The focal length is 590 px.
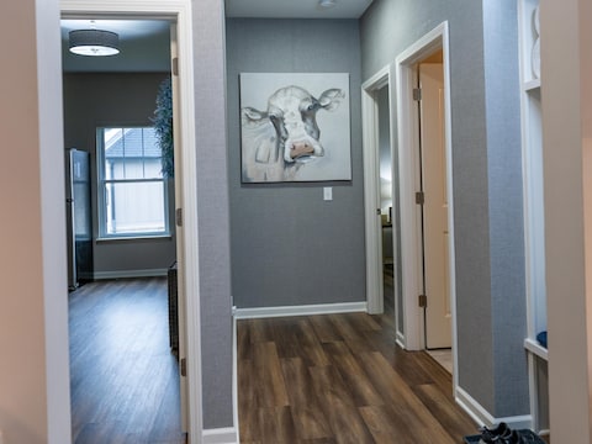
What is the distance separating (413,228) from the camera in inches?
162

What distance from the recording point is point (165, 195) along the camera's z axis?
28.9 ft

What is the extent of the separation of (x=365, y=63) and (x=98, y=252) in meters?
5.17

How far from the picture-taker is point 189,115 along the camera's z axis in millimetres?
2633

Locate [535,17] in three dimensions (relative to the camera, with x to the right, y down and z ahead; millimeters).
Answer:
(1070, -911, 2579)

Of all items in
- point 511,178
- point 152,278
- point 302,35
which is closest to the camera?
point 511,178

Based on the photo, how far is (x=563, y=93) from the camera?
92 centimetres

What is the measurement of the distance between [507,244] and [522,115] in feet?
1.95

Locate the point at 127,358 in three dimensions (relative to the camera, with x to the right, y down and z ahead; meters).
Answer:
(-1.25, 1.01, 4.37)

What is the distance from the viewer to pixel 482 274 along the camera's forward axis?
278 centimetres

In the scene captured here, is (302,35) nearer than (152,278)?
Yes

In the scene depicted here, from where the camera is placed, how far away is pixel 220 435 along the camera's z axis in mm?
2687

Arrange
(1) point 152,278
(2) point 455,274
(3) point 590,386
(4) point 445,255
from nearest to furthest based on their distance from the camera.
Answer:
(3) point 590,386
(2) point 455,274
(4) point 445,255
(1) point 152,278

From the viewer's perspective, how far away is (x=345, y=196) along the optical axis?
5461 millimetres

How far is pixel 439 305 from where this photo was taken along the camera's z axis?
13.6 ft

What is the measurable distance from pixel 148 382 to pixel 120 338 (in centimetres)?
133

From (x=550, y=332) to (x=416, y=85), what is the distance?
132 inches

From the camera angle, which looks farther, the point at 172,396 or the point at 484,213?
the point at 172,396

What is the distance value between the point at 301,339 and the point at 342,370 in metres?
0.84

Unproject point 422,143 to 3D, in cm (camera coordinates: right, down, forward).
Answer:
(89, -55, 411)

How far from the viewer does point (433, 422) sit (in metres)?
2.89

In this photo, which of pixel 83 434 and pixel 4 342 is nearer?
pixel 4 342

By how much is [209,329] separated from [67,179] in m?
5.50
